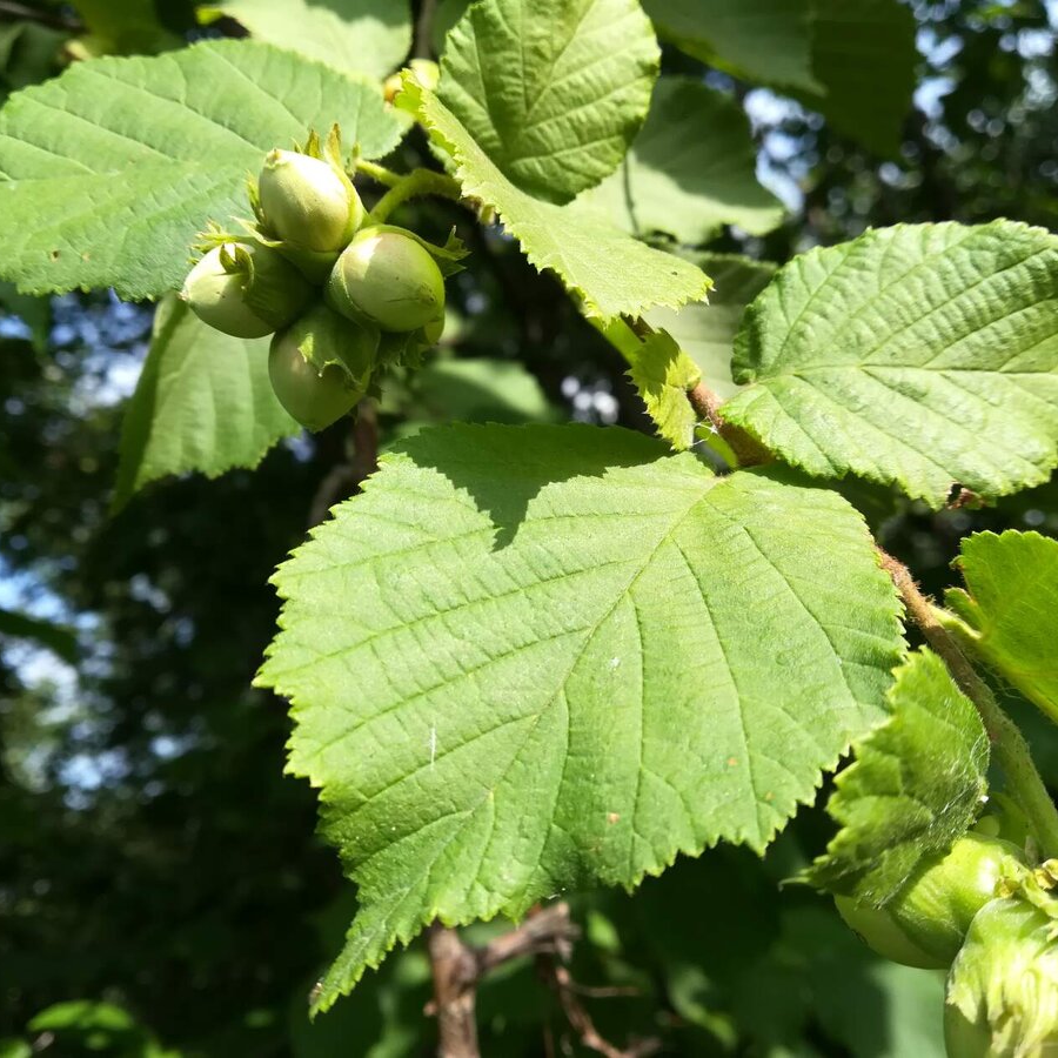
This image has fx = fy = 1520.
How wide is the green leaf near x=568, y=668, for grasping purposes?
I'd estimate 7.5cm.
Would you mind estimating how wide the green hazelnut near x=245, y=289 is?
I'd put it at 1.3cm.
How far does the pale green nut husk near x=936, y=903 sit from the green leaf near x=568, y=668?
My estimate is 5.1cm.
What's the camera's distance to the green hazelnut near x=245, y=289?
I'd estimate 20.6cm.
